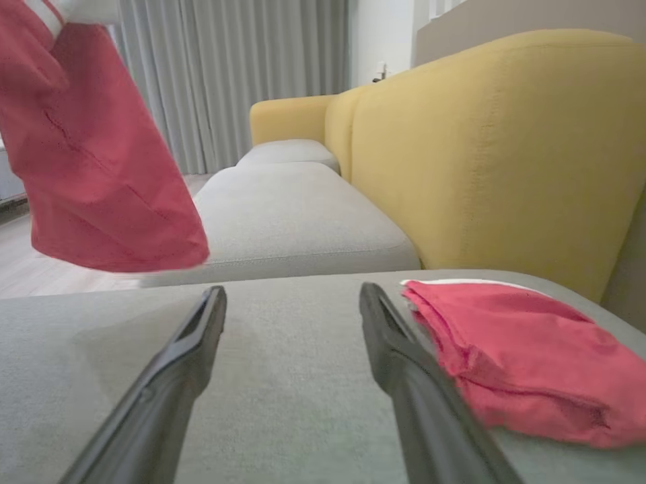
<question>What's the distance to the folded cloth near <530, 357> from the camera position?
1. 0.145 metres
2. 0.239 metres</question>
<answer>2.</answer>
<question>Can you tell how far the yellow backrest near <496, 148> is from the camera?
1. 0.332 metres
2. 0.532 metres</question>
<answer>2.</answer>
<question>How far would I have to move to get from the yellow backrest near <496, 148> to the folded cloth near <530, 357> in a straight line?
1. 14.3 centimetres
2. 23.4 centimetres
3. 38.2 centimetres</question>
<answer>3.</answer>
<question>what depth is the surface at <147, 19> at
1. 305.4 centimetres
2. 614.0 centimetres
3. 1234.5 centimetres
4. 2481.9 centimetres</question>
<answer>1.</answer>
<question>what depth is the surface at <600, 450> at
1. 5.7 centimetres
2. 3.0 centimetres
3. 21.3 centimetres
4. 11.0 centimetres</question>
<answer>3.</answer>
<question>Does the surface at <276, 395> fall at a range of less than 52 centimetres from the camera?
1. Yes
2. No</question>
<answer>1.</answer>
